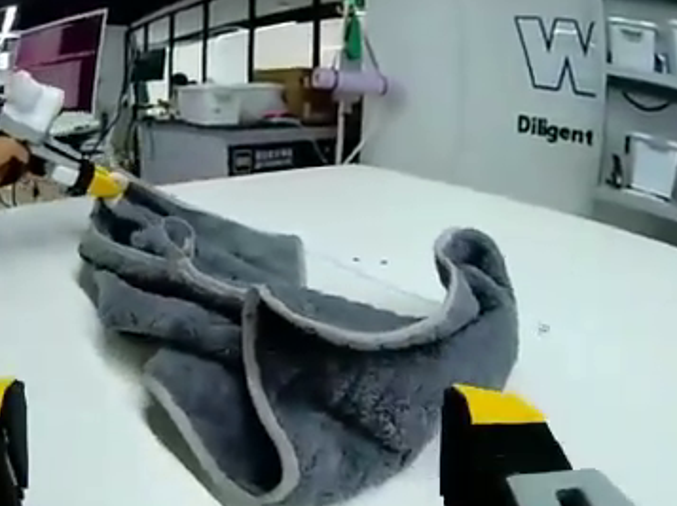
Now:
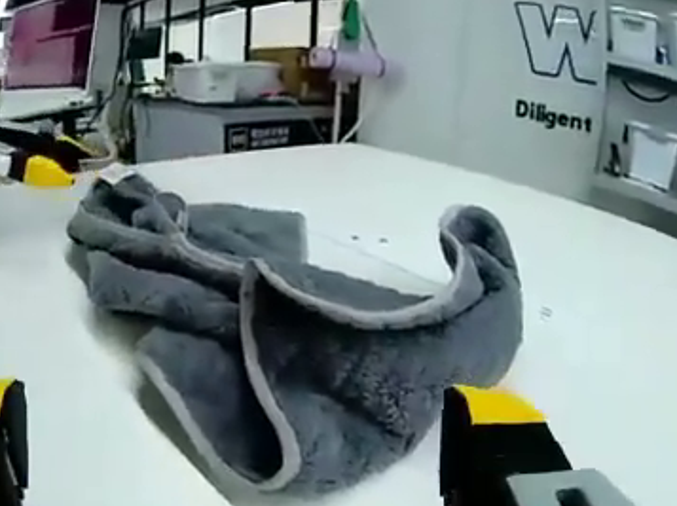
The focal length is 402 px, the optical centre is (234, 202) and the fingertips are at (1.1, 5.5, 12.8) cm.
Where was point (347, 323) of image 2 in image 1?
[345, 344]
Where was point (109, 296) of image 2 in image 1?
[117, 318]
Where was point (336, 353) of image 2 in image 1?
[334, 373]
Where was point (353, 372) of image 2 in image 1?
[350, 391]
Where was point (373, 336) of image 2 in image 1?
[370, 356]
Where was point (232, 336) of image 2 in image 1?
[235, 358]
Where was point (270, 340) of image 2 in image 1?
[272, 363]
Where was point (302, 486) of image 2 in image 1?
[301, 498]
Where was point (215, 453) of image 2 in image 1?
[218, 469]
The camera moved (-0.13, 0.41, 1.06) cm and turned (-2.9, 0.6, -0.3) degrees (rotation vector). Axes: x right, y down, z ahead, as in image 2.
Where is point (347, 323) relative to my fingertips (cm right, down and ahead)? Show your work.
Same point in image 1: (345, 344)
Lens distortion: small
With the camera's turn undone = (345, 344) rotated by (2.9, -0.6, 0.3) degrees = (338, 322)
Shift in x = 338 − 347 = -9 px, too small to triangulate
Depth by eye ≈ 18.7 cm
Right of the camera ≈ 5.6 cm
Down from the camera ≈ 6.0 cm
From the fingertips = (right, down, depth) − fingertips = (5.6, 6.0, 18.7) − (1.1, 5.5, 12.8) = (4.5, 0.5, 5.9) cm
Between the fingers? no
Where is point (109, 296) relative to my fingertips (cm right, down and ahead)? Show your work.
Same point in image 1: (117, 318)
Lens distortion: small
With the camera's turn undone = (117, 318) rotated by (2.9, -0.6, 0.3) degrees = (113, 296)
Shift in x = 113 − 109 = 4 px, too small to triangulate
Depth by eye ≈ 25.2 cm
Right of the camera ≈ -8.3 cm
Down from the camera ≈ 6.3 cm
From the fingertips = (right, down, depth) − fingertips = (-8.3, 6.3, 25.2) − (1.1, 5.5, 12.8) = (-9.4, 0.8, 12.4) cm
Between the fingers? no
